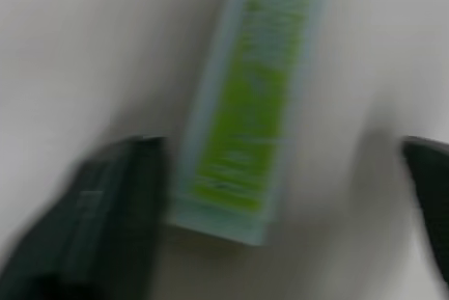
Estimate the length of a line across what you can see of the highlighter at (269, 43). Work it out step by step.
Real size ~ 2.2 cm
Edge pixels: (215, 30), (308, 53)
Apparent size = sqrt((308 - 215)**2 + (53 - 30)**2) = 96 px
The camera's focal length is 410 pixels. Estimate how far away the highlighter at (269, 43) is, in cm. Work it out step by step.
Depth = focal length * real size / apparent size = 410 * 2.2 / 96 = 9.4 cm
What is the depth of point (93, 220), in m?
0.061
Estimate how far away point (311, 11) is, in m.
0.097
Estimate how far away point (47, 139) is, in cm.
9.1
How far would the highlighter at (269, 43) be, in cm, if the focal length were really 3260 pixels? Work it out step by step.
Depth = focal length * real size / apparent size = 3260 * 2.2 / 96 = 74.7 cm
